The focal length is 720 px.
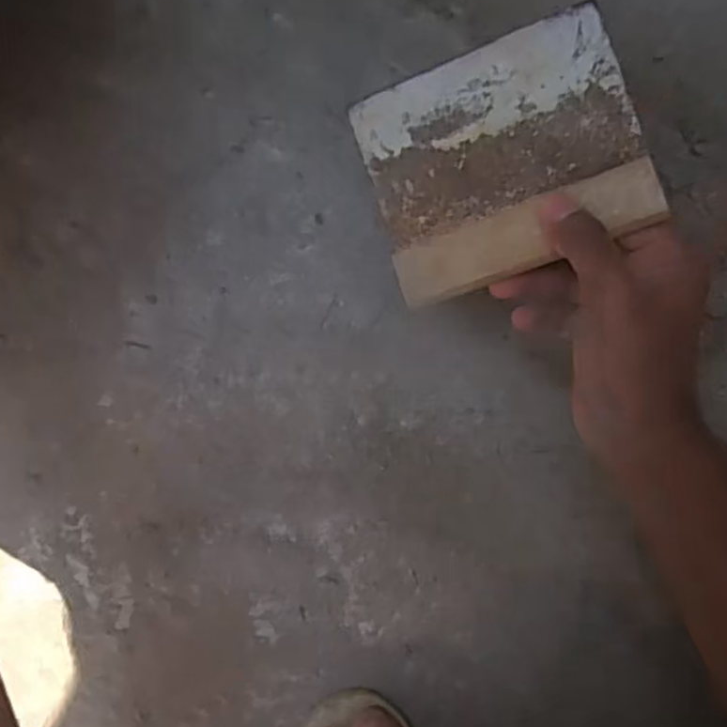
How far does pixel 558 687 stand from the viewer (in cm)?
49.0

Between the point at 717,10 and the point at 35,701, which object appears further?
the point at 35,701

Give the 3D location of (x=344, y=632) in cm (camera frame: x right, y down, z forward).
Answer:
(-1.3, 18.3, 49.0)

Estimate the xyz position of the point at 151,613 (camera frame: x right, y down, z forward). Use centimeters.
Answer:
(-13.8, 16.4, 48.2)

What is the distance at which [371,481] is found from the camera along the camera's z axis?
1.623ft

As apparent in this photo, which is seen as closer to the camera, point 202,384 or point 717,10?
point 717,10

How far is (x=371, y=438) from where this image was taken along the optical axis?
49.7 cm

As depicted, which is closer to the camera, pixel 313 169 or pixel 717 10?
pixel 717 10

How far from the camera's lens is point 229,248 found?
0.49 meters

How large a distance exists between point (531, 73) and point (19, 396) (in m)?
0.37

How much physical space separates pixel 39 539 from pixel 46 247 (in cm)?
18.7

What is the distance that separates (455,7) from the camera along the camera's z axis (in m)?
0.48

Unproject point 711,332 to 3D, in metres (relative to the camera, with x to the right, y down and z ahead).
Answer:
(0.250, -0.023, 0.504)

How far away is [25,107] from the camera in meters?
0.47

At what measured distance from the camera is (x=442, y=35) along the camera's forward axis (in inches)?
19.55

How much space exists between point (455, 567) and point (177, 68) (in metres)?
0.39

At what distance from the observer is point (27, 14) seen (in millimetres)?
476

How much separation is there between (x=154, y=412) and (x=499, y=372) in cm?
23.5

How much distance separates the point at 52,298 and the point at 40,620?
20.6 cm

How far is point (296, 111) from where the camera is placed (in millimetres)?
503

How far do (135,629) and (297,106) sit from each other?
1.199ft
